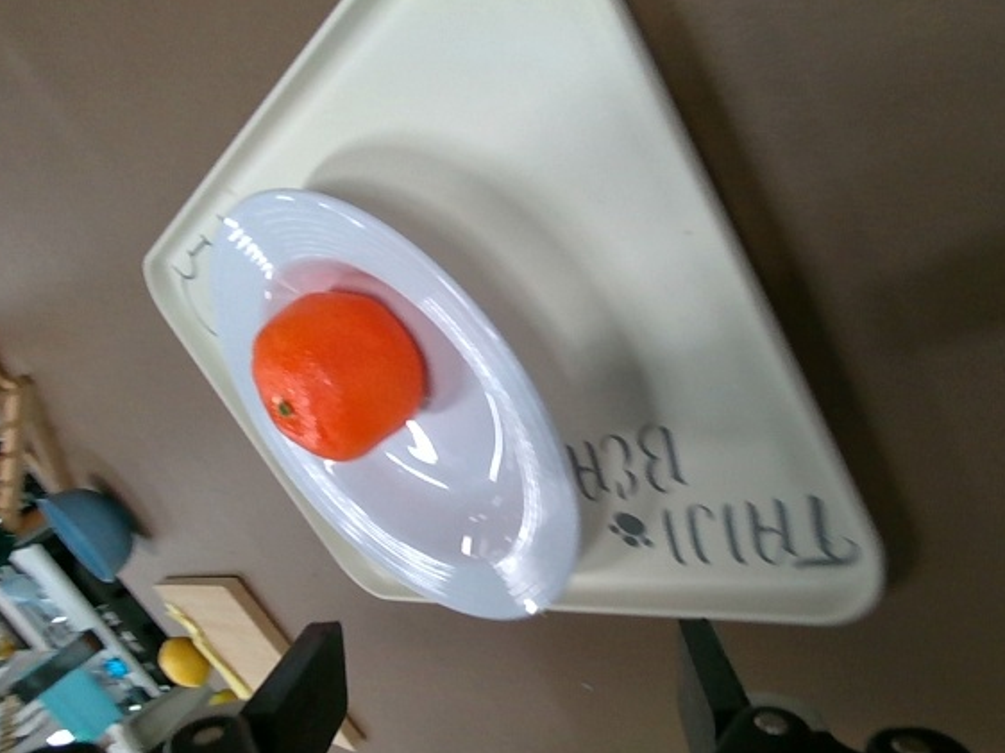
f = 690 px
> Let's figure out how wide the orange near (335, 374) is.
Maybe 7.0 centimetres.
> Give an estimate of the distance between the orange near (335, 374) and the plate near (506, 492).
9.9 centimetres
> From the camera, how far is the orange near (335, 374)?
The orange near (335, 374) sits about 27.8 centimetres away.
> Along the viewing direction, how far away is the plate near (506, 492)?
The camera is 32.8 centimetres from the plate near (506, 492).
